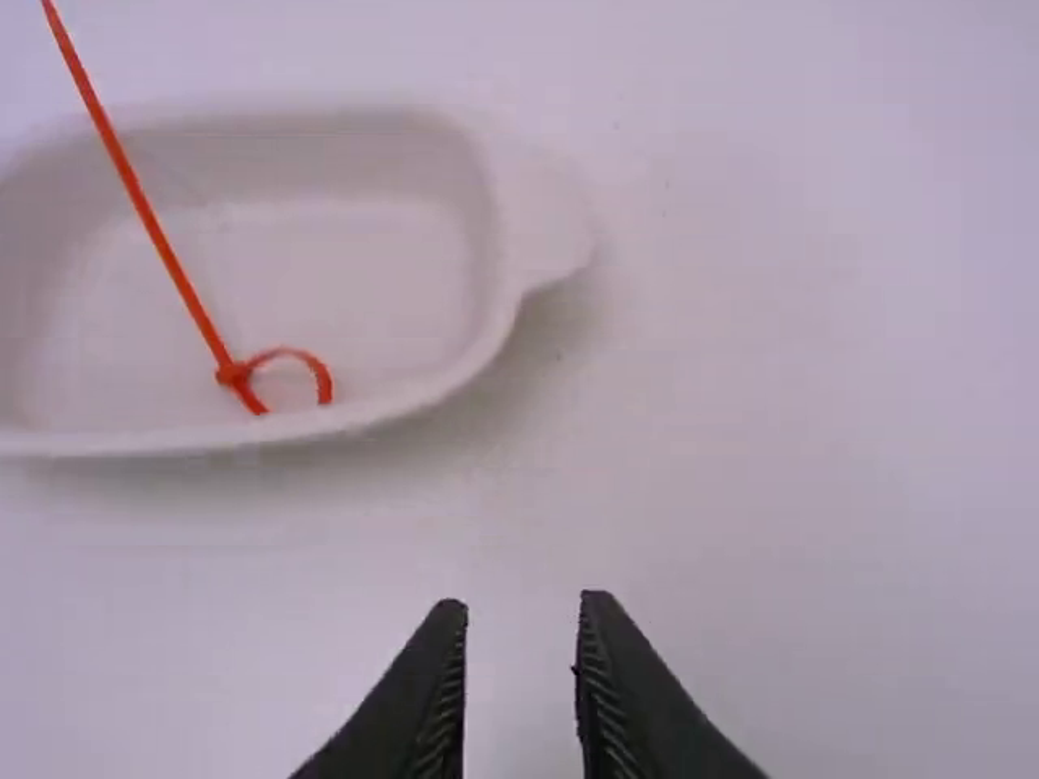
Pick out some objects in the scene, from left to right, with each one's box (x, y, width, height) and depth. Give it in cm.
- white dish: [0, 105, 593, 353]; 25.1 cm
- red string: [42, 0, 291, 415]; 22.3 cm

